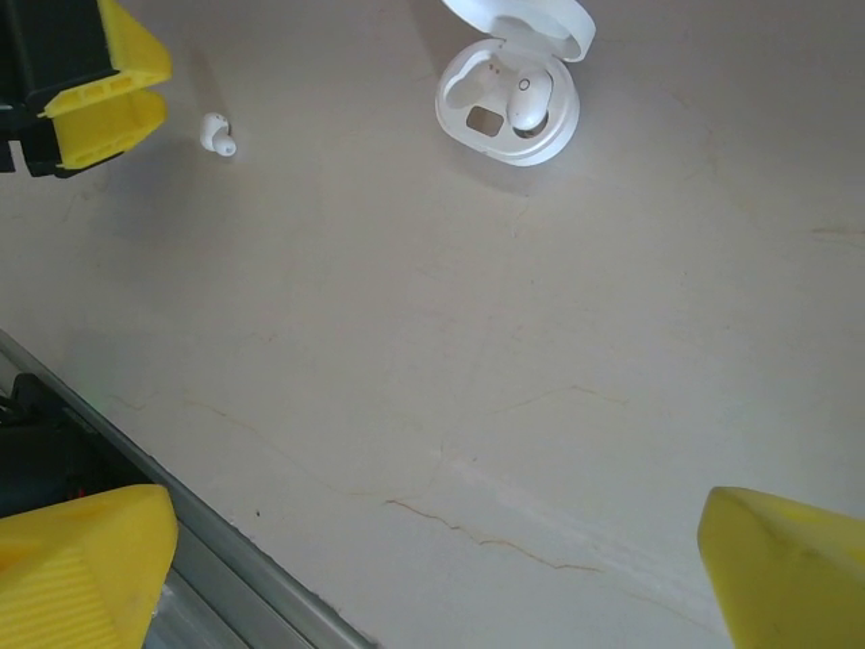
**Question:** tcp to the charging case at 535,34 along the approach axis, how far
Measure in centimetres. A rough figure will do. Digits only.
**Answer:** 15

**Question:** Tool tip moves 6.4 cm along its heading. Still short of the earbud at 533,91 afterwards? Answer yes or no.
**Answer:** Yes.

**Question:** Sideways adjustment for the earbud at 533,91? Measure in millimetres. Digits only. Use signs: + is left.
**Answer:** -34

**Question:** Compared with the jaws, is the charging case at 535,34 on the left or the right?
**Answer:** right

